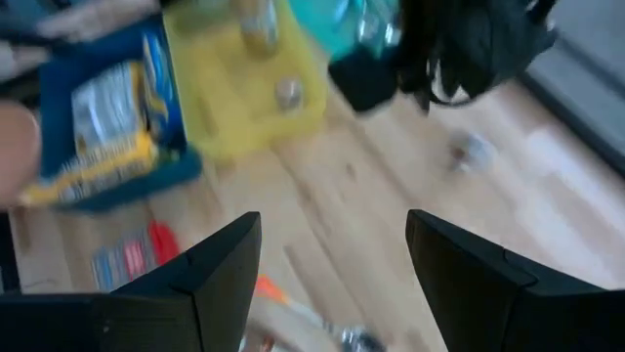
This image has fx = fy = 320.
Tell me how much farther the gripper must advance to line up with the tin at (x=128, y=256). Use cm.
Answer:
roughly 21cm
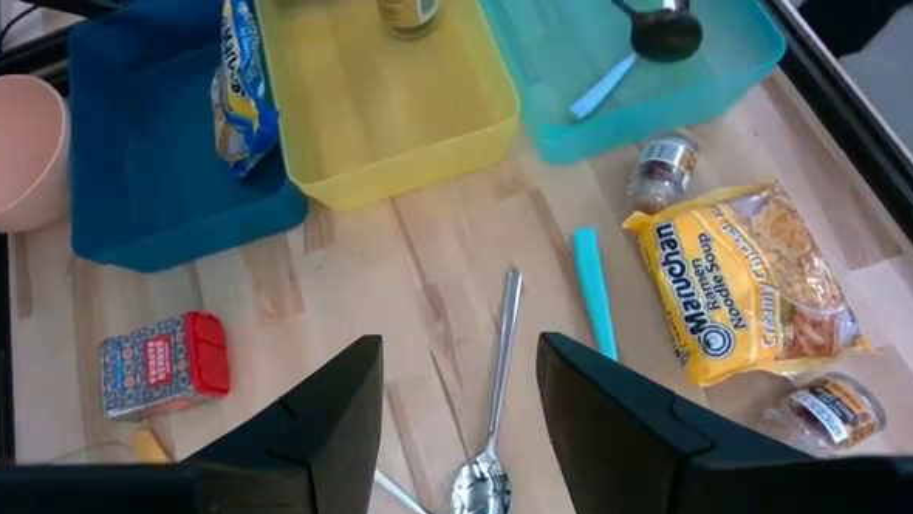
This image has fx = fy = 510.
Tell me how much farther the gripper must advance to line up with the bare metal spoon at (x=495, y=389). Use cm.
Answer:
roughly 23cm
